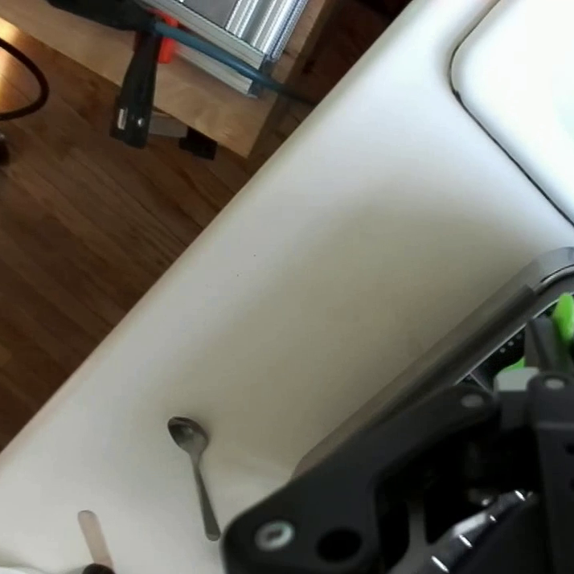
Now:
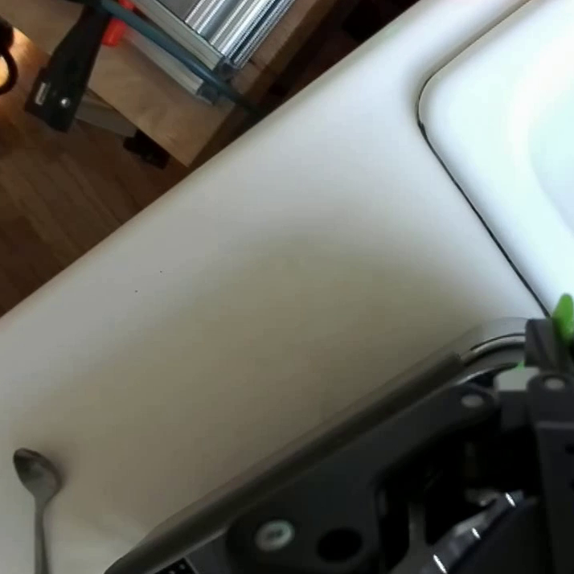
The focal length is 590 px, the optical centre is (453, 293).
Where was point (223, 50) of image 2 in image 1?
[264, 49]
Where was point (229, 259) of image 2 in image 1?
[310, 235]
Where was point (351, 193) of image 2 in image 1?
[404, 161]
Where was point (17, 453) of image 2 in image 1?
[170, 422]
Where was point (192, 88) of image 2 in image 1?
[243, 89]
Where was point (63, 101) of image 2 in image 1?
[139, 122]
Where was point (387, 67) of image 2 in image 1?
[417, 44]
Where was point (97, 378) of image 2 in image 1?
[219, 351]
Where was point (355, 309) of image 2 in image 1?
[423, 260]
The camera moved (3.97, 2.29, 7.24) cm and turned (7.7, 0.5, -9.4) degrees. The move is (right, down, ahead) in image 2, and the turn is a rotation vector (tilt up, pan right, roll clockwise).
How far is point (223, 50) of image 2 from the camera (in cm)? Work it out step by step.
In image 1: (264, 49)
Lens distortion: small
With the camera's turn undone = (264, 49) rotated by (-7.7, -0.5, 9.4) degrees = (302, 110)
Disparity in x = 302 - 223 = 79 px
Pixels from centre = 302 - 453 = -151 px
Depth = (focal length · move right - pixels from centre · move ahead) / disparity = (590 · 3.97 - (-151) · 7.24) / 79 = (2342.3 - (-1093.24)) / 79 = 3435.54 / 79 = 43.5 cm
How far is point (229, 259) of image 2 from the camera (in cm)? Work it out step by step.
In image 1: (310, 235)
Lens distortion: small
With the camera's turn undone = (310, 235) rotated by (-7.7, -0.5, 9.4) degrees = (310, 291)
Disparity in x = 310 - 229 = 81 px
Pixels from centre = 310 - 453 = -143 px
Depth = (focal length · move right - pixels from centre · move ahead) / disparity = (590 · 3.97 - (-143) · 7.24) / 81 = (2342.3 - (-1035.32)) / 81 = 3377.62 / 81 = 41.7 cm
